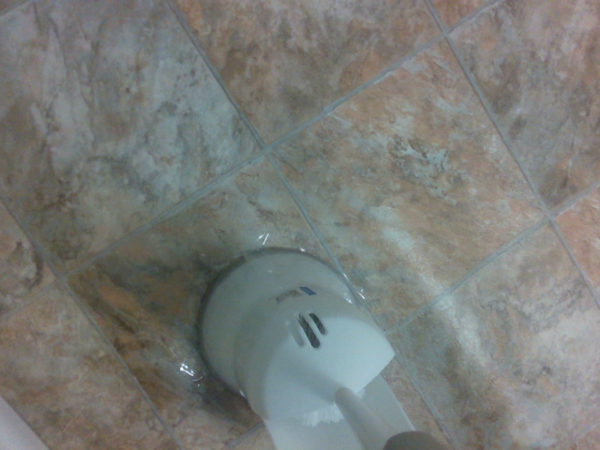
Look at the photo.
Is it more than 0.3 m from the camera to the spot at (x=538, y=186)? Yes.
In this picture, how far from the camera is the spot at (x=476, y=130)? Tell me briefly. Roughly 0.531 m.
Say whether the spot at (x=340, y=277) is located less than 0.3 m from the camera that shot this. No.
